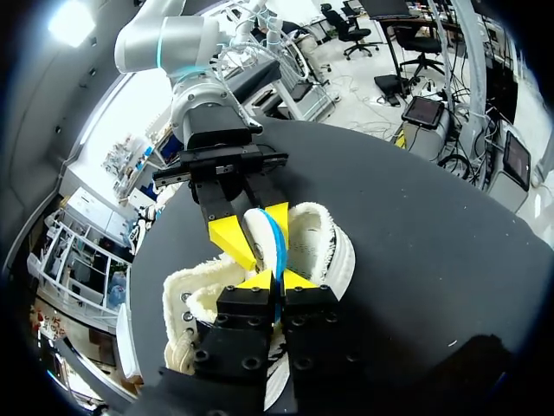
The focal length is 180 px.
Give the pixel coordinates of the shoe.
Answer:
(323, 250)

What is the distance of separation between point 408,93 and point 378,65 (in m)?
1.034

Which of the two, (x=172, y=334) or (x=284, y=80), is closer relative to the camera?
(x=172, y=334)

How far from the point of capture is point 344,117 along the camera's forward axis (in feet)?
4.808

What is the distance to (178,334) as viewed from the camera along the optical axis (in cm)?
9.8

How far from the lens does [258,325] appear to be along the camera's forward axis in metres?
0.064

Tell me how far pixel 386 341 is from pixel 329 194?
0.160 metres

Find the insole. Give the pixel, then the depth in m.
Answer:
(275, 242), 0.108 m

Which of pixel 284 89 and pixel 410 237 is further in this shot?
pixel 284 89

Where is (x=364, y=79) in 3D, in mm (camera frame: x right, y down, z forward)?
(1037, -1503, 1650)

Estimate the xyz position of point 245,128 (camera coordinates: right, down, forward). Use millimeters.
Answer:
(-33, -73, 166)

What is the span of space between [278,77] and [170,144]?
3.337 metres

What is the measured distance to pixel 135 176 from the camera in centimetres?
317.2

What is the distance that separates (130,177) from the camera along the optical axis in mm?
3255

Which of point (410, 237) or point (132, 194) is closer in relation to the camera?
point (410, 237)

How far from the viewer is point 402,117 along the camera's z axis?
2.172 feet

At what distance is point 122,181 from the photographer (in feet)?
10.116

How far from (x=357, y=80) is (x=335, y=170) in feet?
7.500

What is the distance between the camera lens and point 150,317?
271 millimetres
